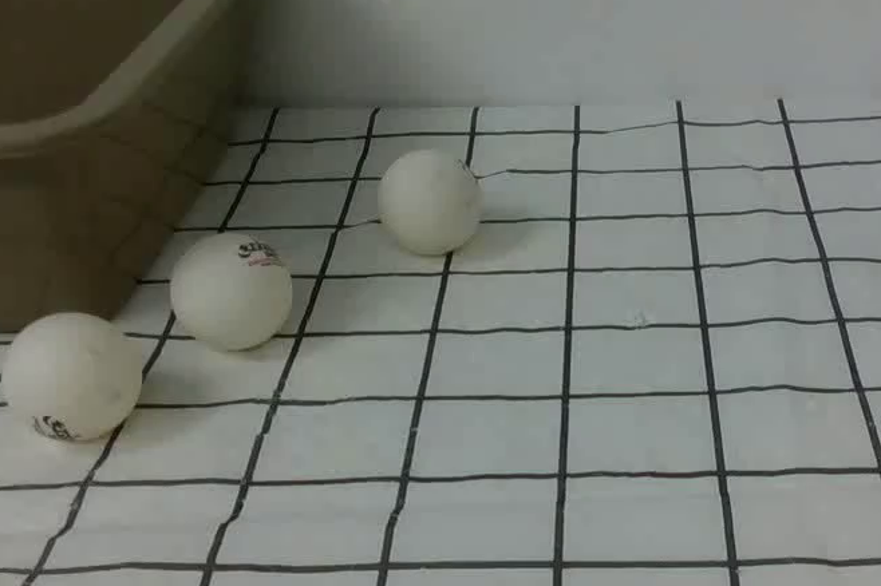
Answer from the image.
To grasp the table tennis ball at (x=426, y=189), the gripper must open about 3.8 cm.
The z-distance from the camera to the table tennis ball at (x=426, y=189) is 45.2 cm.
